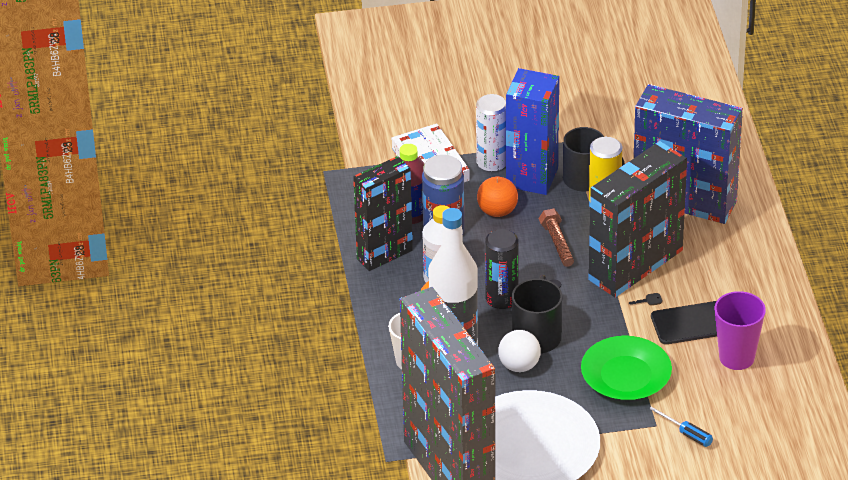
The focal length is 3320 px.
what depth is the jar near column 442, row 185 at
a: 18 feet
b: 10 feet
a: 18 feet
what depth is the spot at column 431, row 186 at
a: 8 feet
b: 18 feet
b: 18 feet
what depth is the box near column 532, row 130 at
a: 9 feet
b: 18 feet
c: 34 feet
b: 18 feet
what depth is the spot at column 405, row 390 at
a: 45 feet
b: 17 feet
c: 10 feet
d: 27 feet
b: 17 feet
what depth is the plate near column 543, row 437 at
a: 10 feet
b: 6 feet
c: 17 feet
c: 17 feet
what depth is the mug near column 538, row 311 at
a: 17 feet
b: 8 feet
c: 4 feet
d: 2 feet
a: 17 feet
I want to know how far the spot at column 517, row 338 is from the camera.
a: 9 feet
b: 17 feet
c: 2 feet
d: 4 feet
b: 17 feet
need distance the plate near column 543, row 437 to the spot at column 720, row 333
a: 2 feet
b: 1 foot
b: 1 foot
